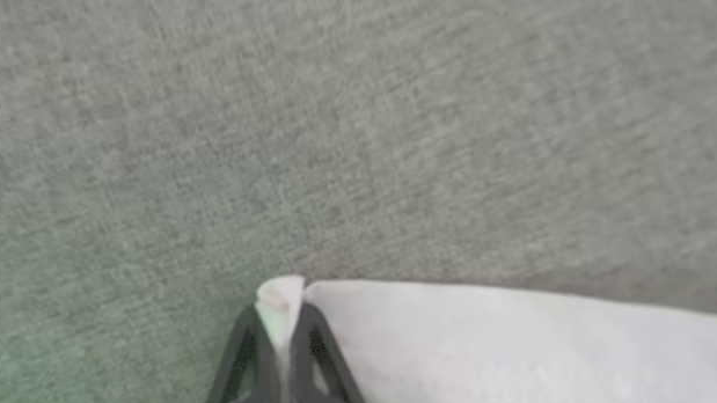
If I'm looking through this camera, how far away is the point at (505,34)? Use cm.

Roughly 10.6cm

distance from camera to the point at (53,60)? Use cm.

Roughly 9.2cm

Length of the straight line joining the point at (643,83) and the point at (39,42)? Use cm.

Roughly 10.5cm

